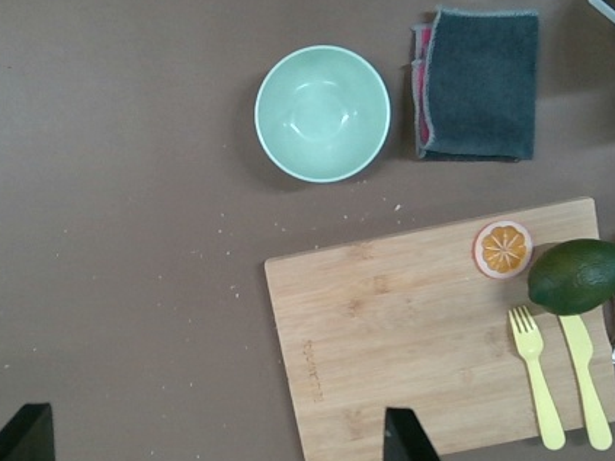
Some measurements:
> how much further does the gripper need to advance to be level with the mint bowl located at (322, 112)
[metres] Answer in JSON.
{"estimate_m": 0.387}
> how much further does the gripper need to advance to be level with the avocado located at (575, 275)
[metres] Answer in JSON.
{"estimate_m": 0.328}
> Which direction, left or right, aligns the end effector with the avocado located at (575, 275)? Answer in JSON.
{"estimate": "right"}
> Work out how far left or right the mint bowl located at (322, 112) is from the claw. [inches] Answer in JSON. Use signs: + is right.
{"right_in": 2.8}
